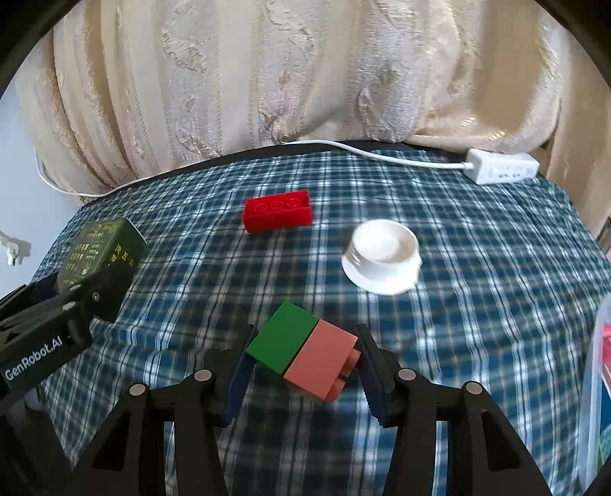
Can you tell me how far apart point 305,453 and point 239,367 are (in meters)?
0.068

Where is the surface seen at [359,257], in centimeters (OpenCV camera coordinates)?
(3.7, -0.8, 16.2)

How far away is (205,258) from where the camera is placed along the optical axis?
0.688 ft

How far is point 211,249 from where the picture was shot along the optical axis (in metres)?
0.216

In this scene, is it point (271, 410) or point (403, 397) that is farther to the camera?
point (271, 410)

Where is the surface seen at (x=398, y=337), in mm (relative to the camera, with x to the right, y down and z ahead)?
(59, 44, 139)

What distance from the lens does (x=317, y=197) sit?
252mm

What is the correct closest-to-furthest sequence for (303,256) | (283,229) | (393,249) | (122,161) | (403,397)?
(403,397) → (393,249) → (303,256) → (283,229) → (122,161)

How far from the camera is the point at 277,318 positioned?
104 millimetres

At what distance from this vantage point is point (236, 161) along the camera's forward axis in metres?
0.358

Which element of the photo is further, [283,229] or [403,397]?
[283,229]

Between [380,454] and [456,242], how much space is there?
18.4 cm

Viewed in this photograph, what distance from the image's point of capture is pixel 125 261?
0.118m

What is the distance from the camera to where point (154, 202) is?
0.319 m

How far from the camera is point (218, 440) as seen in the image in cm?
10.5

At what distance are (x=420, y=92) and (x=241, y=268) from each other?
305 millimetres

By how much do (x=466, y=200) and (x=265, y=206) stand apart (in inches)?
9.11

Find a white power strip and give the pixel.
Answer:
[501, 165]
